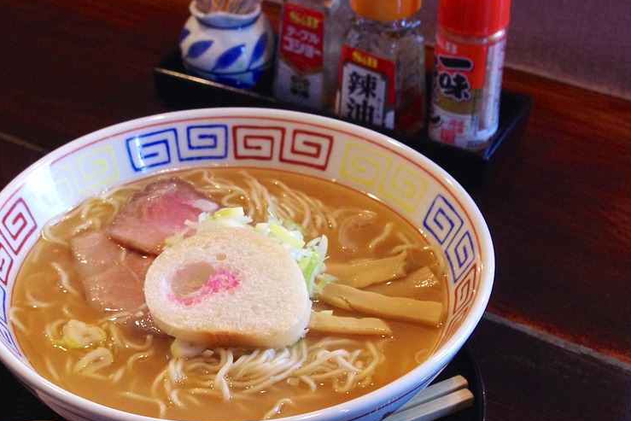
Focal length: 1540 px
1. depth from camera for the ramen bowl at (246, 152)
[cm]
67 cm.
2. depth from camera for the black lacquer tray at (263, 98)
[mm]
761 mm.
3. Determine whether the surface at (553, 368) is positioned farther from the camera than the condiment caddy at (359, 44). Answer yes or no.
No.
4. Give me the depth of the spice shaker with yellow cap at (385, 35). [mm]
710 mm.
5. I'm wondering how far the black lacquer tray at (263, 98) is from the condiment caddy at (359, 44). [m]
0.06 m.
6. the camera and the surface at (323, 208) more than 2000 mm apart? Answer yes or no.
No.
